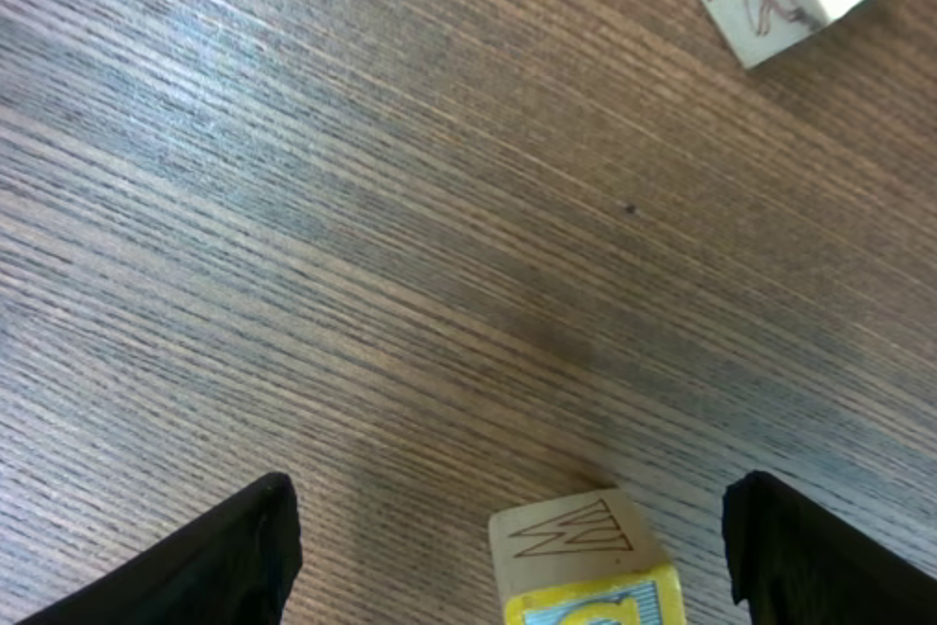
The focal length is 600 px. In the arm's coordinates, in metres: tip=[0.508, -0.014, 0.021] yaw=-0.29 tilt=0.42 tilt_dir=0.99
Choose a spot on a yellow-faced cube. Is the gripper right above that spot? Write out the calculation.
Yellow-faced cube: pixel (581, 561)
Spot straight below the gripper: (498, 445)
Offset right in the image ≈ 0.011 m
Offset up in the image ≈ -0.013 m
Image right, in the arm's axes = (cos(yaw), sin(yaw)) = (cos(-0.29), sin(-0.29)) = (0.958, -0.286)
Image up, in the arm's axes = (-sin(yaw), cos(yaw)) = (0.286, 0.958)
Move = offset right × image right + offset up × image up = 0.011 × (0.958, -0.286) + (-0.013) × (0.286, 0.958) = (0.007, -0.016) m
New position = tip + move = (0.508, -0.014) + (0.007, -0.016) = (0.515, -0.030) m
Length of the move = √(0.007² + (-0.016)²) = 0.017 m
Lined up (within 0.02 m)? 0.017 < 0.02, so yes
